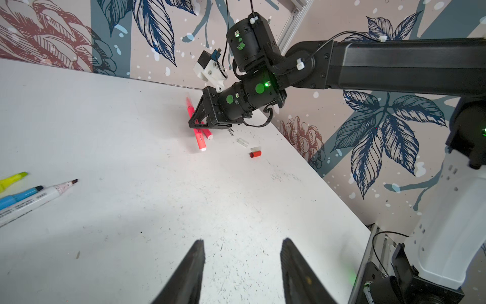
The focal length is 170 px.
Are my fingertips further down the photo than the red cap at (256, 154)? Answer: yes
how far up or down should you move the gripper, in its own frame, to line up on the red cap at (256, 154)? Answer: down: 163 mm
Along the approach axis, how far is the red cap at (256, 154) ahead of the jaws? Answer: 400 mm
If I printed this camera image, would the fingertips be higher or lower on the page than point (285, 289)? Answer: higher
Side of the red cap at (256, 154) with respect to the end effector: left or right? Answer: right
